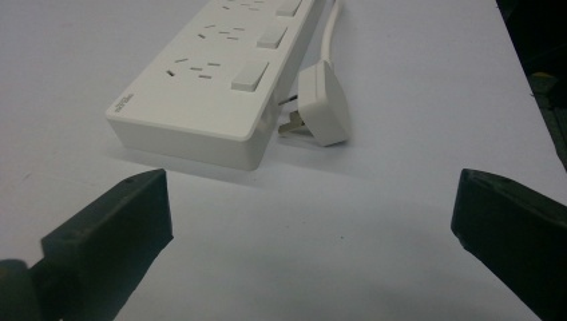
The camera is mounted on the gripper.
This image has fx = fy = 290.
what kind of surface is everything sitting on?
a plain white surface
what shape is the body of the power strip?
it's a long, flat rectangular block.
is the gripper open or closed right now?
it's open, with a wide gap between the two dark jaws.
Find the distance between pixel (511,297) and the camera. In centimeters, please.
11.3
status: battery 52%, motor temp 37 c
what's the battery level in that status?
52%
